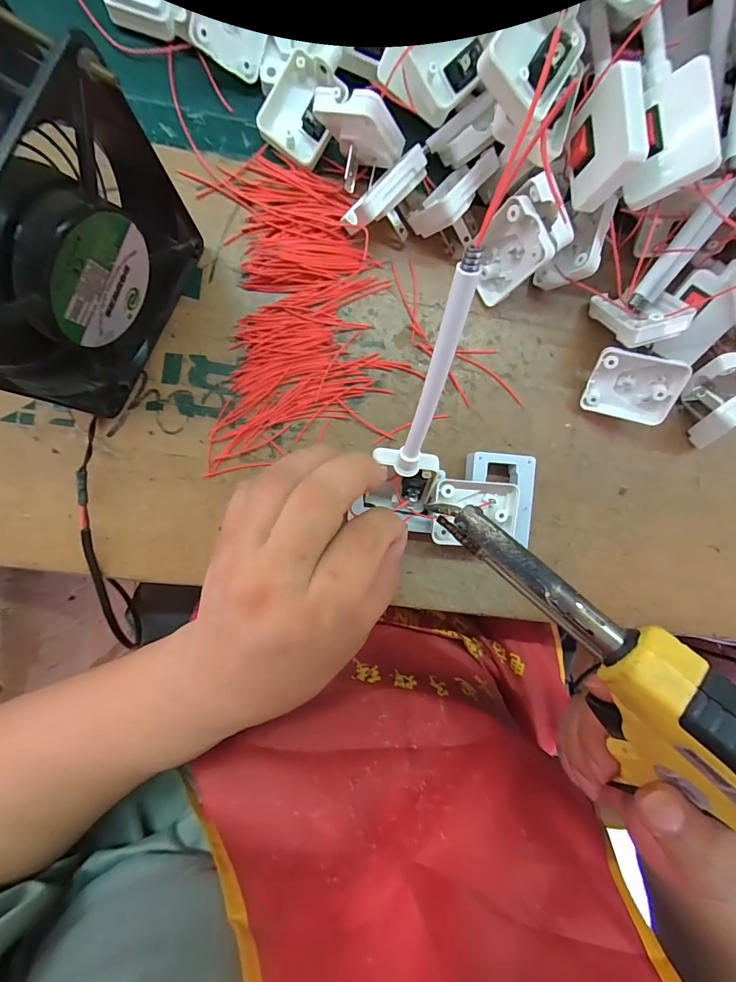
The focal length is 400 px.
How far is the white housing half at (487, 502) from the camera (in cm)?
23.4
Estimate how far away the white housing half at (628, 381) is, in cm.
24.6
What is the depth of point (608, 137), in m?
0.19
